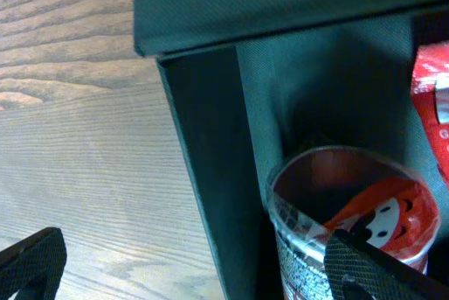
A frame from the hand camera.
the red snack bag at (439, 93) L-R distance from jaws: Right: 10.0 centimetres
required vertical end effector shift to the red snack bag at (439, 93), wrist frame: Up: 4.0 centimetres
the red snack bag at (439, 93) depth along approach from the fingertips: 3.9 centimetres
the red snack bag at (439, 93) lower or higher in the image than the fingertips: Higher
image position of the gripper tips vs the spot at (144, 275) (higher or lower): Higher
